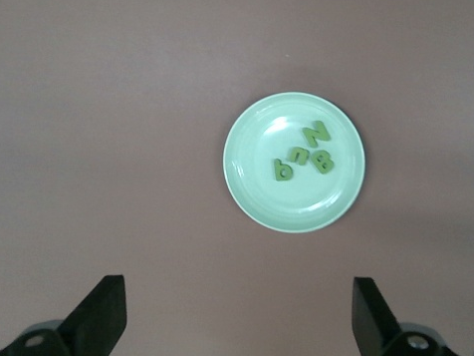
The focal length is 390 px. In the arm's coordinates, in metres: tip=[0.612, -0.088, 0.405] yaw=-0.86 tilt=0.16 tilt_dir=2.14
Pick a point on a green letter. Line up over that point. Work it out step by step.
Green letter: at (283, 171)
Where the gripper would land: (300, 176)
Gap right in the image ~ -0.025 m
Gap up in the image ~ 0.009 m
Image right, in the arm's axes = (cos(yaw), sin(yaw)) = (cos(-0.86), sin(-0.86)) = (0.652, -0.758)
Image up, in the arm's axes = (-sin(yaw), cos(yaw)) = (0.758, 0.652)
Move = gap right * image right + gap up * image up = -0.025 * (0.652, -0.758) + 0.009 * (0.758, 0.652) = (-0.009, 0.025) m
Target = tip + move = (0.612, -0.088) + (-0.009, 0.025) = (0.603, -0.063) m
Distance to move = sqrt((-0.009)**2 + 0.025**2) = 0.027 m
Lined up before moving (within 0.02 m)? 0.027 >= 0.02, so no
